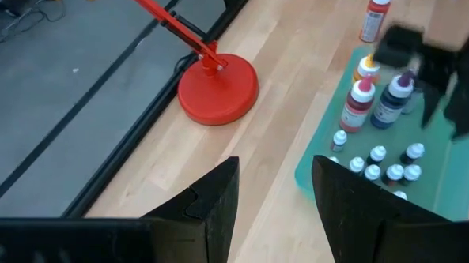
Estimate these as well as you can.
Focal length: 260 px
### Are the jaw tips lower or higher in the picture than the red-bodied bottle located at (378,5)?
lower

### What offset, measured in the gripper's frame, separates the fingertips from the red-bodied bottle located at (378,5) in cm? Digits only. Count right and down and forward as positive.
[19.7, -9.6, 37.7]

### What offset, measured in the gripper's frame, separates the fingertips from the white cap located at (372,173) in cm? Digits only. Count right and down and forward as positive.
[14.1, 12.0, 19.5]

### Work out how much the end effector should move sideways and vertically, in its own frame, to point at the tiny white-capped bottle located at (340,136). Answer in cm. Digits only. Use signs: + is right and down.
[11.1, 8.7]

